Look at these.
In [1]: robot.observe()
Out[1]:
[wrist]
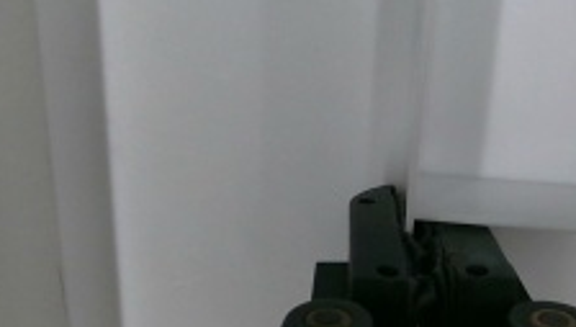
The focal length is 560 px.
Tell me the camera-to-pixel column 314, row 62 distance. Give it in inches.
6.3

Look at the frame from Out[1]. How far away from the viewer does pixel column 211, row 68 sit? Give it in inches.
6.7

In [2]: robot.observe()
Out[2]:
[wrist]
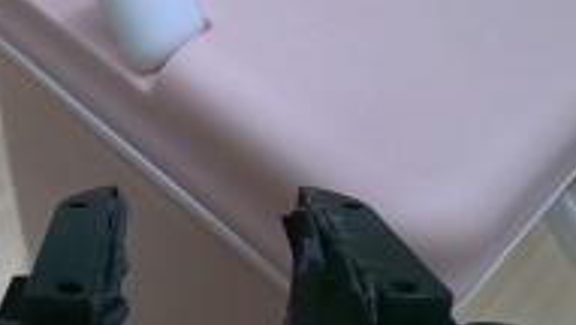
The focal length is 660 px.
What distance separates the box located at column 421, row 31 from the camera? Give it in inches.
6.5

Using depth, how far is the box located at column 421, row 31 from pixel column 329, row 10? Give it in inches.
0.8

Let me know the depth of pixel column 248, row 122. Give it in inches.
5.4

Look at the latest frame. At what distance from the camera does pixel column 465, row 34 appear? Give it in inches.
6.6

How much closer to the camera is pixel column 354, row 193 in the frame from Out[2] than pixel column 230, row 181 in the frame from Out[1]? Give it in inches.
2.2

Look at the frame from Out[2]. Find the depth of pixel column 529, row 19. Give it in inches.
7.0

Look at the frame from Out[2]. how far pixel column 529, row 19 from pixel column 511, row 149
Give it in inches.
1.8

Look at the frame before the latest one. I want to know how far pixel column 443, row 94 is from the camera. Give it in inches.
5.9

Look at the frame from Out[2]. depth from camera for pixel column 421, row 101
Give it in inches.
5.9

